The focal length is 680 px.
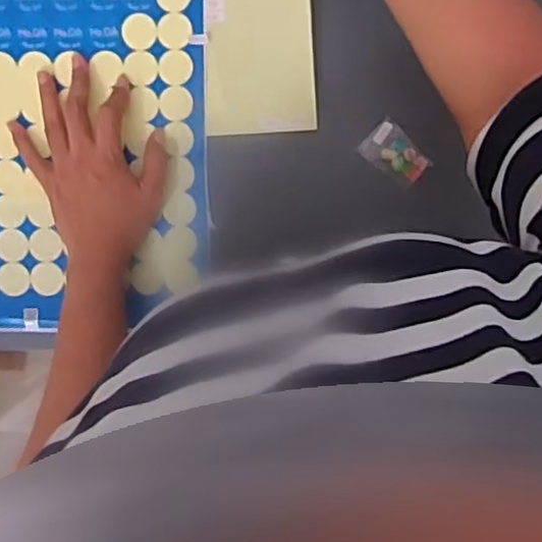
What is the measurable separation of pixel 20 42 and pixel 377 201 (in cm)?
32.1

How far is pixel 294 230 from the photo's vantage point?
0.568 metres

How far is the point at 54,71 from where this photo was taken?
22.11 inches

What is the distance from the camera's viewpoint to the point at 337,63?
553 mm

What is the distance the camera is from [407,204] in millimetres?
561

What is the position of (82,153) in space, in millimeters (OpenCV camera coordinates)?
(-151, -94, 544)

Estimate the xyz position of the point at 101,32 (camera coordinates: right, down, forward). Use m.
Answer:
(-0.140, -0.197, 0.559)

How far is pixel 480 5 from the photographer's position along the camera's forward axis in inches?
16.51

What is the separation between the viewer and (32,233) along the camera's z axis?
1.909 ft

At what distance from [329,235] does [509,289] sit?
10.15 inches

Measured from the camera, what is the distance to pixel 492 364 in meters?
0.270

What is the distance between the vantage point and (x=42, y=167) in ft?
1.842

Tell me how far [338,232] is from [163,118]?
0.175 m

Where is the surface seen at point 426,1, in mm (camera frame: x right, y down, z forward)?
(100, -174, 438)

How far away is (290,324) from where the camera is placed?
0.320 meters

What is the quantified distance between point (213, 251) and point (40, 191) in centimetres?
15.5

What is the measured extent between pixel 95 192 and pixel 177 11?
163 mm

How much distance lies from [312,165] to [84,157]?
185 millimetres
